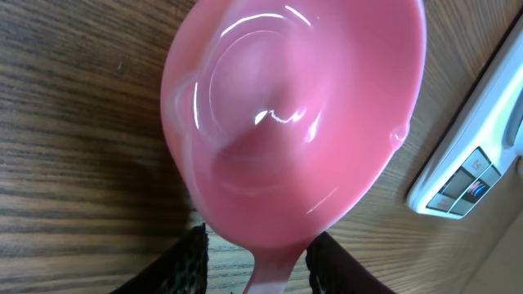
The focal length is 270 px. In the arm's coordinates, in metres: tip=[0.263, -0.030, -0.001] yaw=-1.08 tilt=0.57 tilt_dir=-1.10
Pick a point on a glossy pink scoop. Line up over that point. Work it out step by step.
Glossy pink scoop: at (294, 122)
Going straight down, the gripper lands at: (259, 241)
Error right in the image ≈ 0.019 m
Error up in the image ≈ 0.038 m
Image right, in the arm's axes = (cos(yaw), sin(yaw)) = (cos(-1.08), sin(-1.08)) = (0.471, -0.882)
Image up, in the arm's axes = (-sin(yaw), cos(yaw)) = (0.882, 0.471)
Move = error right × image right + error up × image up = 0.019 × (0.471, -0.882) + 0.038 × (0.882, 0.471) = (0.042, 0.001) m
New position = tip + move = (0.263, -0.030) + (0.042, 0.001) = (0.305, -0.029) m
Length of the move = √(0.042² + 0.001²) = 0.042 m
Lined up already (within 0.02 m)? 0.042 ≥ 0.02, so no
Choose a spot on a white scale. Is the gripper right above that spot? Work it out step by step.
White scale: at (474, 139)
Going straight down, the gripper lands at: (259, 241)
Error right in the image ≈ 0.170 m
Error up in the image ≈ -0.001 m
Image right, in the arm's axes = (cos(yaw), sin(yaw)) = (cos(-1.08), sin(-1.08)) = (0.471, -0.882)
Image up, in the arm's axes = (-sin(yaw), cos(yaw)) = (0.882, 0.471)
Move = error right × image right + error up × image up = 0.170 × (0.471, -0.882) + (-0.001) × (0.882, 0.471) = (0.079, -0.150) m
New position = tip + move = (0.263, -0.030) + (0.079, -0.150) = (0.342, -0.180) m
Length of the move = √(0.079² + (-0.150)²) = 0.170 m
Lined up (within 0.02 m)? 0.170 ≥ 0.02, so no
